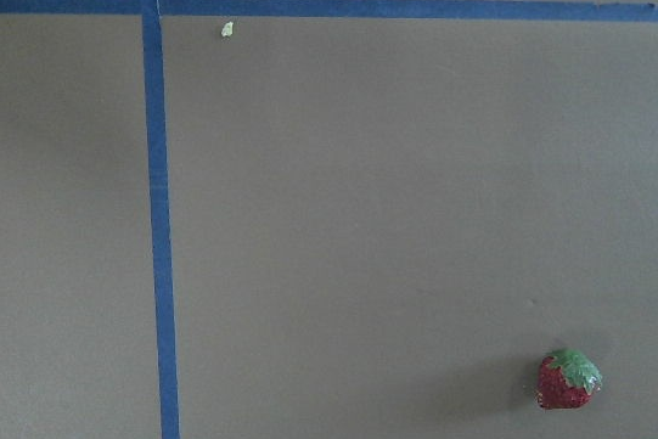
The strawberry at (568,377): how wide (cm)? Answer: Roughly 3.3 cm
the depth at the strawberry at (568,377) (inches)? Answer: Roughly 11.9 in
